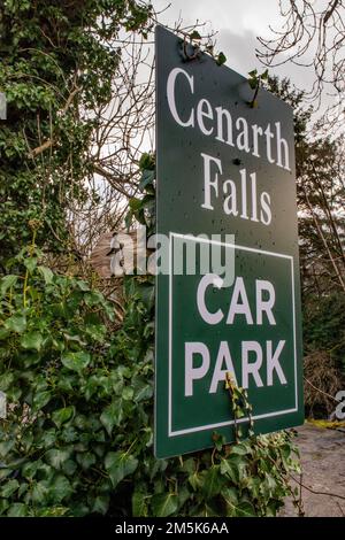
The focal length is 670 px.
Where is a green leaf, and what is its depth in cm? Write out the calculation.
Location: (120, 465)
Edges: (109, 475), (133, 456)
Size in pixels = √((133 - 109)² + (475 - 456)²) = 31 px
Physical size ≈ 8.0 cm
Distance from the camera = focal length × physical size / size in pixels = 670 × 8.0 / 31 = 172.9 cm
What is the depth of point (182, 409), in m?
1.352
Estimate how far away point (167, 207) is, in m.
1.381
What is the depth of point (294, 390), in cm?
163.5
